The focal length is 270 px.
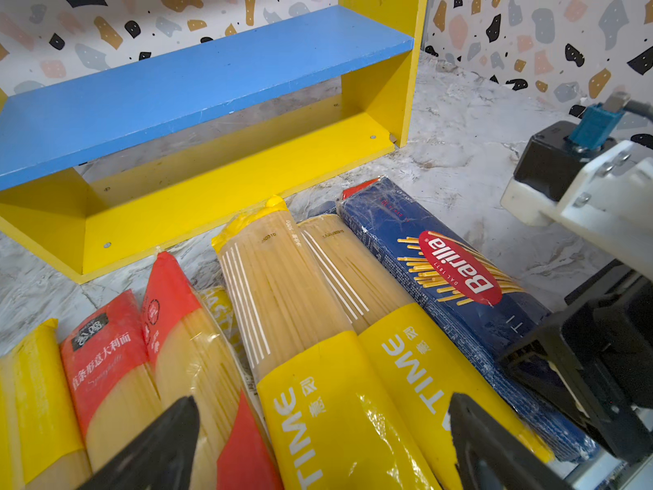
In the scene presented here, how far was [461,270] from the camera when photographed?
238 millimetres

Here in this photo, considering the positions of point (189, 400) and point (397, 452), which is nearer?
point (189, 400)

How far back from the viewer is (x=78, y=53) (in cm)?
47.6

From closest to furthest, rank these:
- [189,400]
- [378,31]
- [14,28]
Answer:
[189,400] < [378,31] < [14,28]

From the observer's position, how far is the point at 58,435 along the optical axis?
223 mm

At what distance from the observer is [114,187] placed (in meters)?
0.450

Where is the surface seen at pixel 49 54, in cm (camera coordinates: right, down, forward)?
(-44.9, -28.8, 45.9)

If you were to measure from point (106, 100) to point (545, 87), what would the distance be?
0.734 meters

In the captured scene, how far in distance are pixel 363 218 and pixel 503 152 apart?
30.1cm

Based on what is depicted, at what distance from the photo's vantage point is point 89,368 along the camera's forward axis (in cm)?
25.4

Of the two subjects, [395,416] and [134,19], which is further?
[134,19]

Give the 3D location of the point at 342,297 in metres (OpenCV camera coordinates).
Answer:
(0.014, 0.043, 0.236)

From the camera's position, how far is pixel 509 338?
0.656 feet

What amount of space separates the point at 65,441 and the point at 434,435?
0.970 ft

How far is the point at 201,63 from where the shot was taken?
1.216 ft

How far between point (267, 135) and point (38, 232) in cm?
33.4

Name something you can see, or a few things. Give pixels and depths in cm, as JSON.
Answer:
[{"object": "yellow PASTATIME packs", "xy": [333, 382], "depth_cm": 17.2}]

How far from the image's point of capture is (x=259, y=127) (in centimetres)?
51.8
